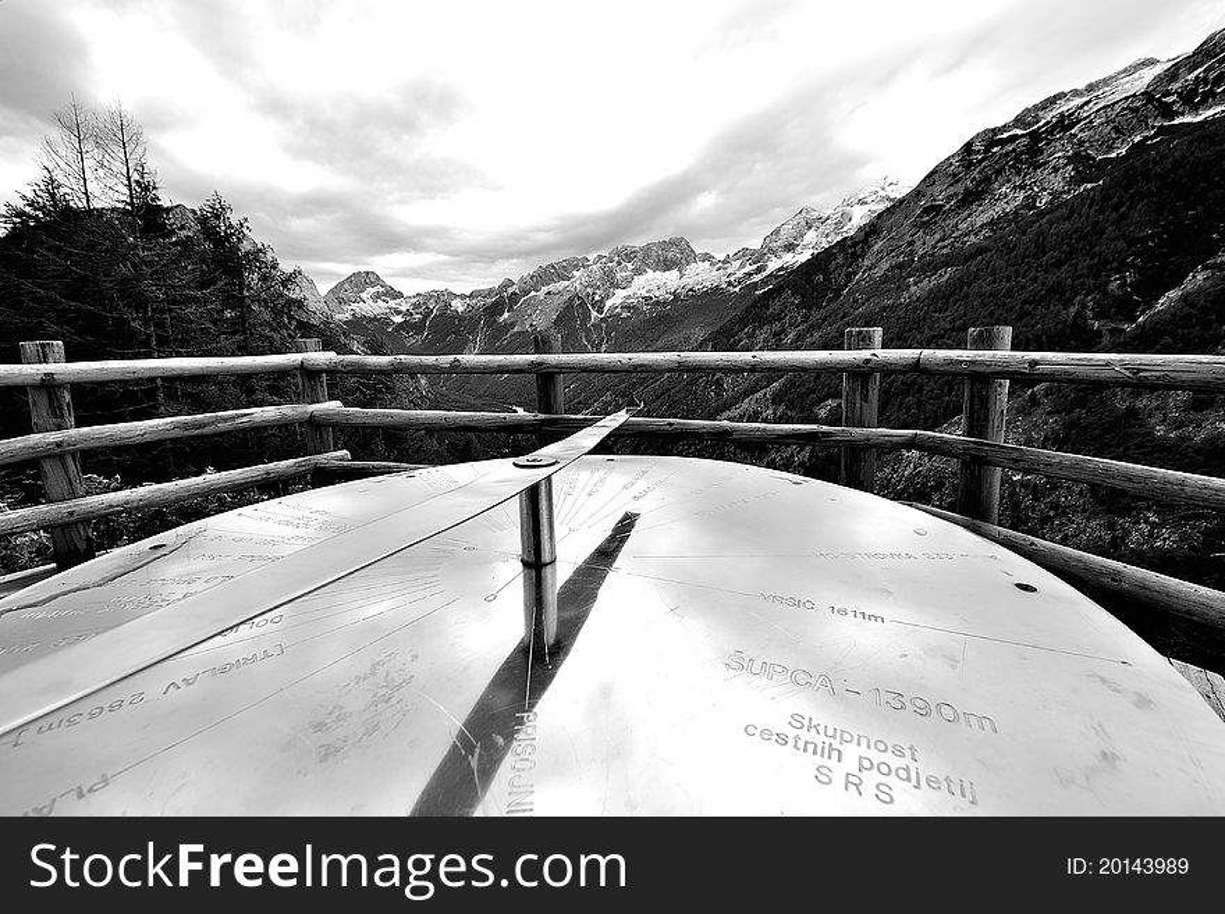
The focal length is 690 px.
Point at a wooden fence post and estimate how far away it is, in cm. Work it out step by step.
Position in the image: (57, 465)
Endpoints: (41, 340), (74, 562)
Apparent span = √((74 − 41)² + (562 − 340)²) = 224 px
Real span ≈ 105.2 cm
Distance = focal length × real span / apparent span = 690 × 105.2 / 224 = 324.1 cm
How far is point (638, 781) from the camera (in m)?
1.256
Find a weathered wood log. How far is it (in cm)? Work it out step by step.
Position in the image: (628, 427)
Endpoints: (315, 415), (912, 440)
Apparent span = √((912 − 315)² + (440 − 415)²) = 598 px
Real span ≈ 319.0 cm
Distance = focal length × real span / apparent span = 690 × 319.0 / 598 = 368.1 cm
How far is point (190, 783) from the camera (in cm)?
125.6
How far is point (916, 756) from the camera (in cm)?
129.0
